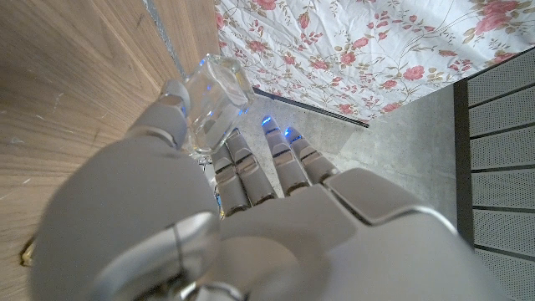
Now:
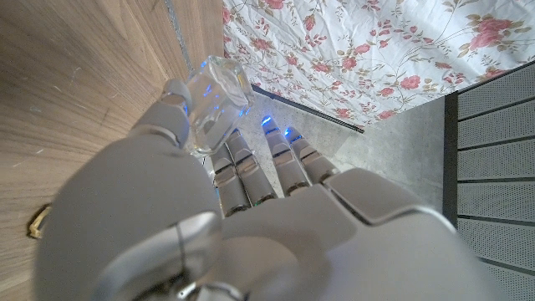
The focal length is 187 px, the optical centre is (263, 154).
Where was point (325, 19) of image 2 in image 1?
[320, 16]
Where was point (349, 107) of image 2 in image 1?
[352, 102]
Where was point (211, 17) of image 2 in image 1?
[204, 25]
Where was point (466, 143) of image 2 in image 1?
[479, 130]
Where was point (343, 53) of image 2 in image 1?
[341, 48]
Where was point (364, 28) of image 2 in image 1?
[360, 22]
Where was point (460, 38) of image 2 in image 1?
[464, 23]
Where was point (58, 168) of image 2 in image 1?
[49, 194]
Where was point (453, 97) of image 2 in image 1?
[462, 84]
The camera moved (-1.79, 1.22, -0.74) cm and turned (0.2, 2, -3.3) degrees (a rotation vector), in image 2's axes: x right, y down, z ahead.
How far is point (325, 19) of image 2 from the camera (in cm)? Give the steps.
Match in image 1: (320, 16)
Lens distortion: small, but non-square pixels can throw off triangulation
Depth by eye ≈ 52.9 cm
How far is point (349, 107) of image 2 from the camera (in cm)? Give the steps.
Match in image 1: (352, 102)
Lens distortion: small
Without the rotation = (352, 102) rotated by (-0.2, -2, 3.3) degrees = (347, 108)
Shift in x = 347 - 349 = -2 px, too small to triangulate
Depth by eye ≈ 90.8 cm
